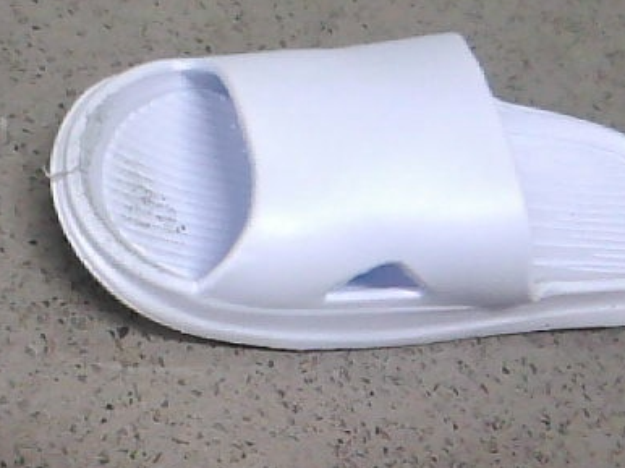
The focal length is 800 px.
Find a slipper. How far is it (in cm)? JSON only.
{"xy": [319, 198], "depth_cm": 21.3}
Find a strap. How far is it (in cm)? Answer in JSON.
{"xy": [381, 154], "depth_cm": 22.0}
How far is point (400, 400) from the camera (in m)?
0.251
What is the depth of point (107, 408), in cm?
21.7
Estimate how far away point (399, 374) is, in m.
0.255
